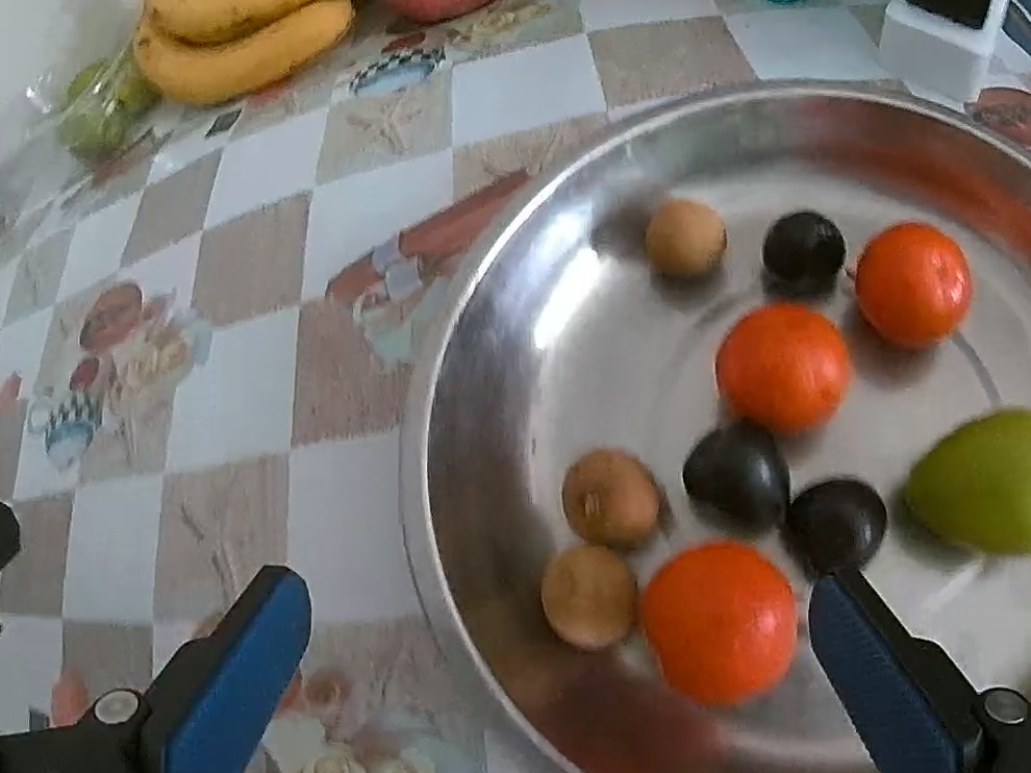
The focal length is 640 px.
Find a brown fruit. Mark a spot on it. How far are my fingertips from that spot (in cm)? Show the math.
Where the fingertips would meet: at (560, 572), depth ≈ 12.9 cm
Brown fruit: at (612, 499), depth ≈ 15.8 cm
Ahead = object depth - fingertip depth = 15.8 - 12.9 = 2.9 cm
Right of the fingertips ≈ 1.3 cm
Down from the fingertips ≈ -1.1 cm
Total distance = sqrt(ahead^2 + right^2 + down^2) = sqrt(2.9^2 + 1.3^2 + (-1.1)^2) = 3.4 cm
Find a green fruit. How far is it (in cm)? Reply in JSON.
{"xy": [1012, 480], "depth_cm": 12.5}
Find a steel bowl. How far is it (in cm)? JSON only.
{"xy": [560, 349], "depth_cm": 19.8}
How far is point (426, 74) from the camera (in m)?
0.281
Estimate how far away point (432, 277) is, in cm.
22.6
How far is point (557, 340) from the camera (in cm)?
19.9
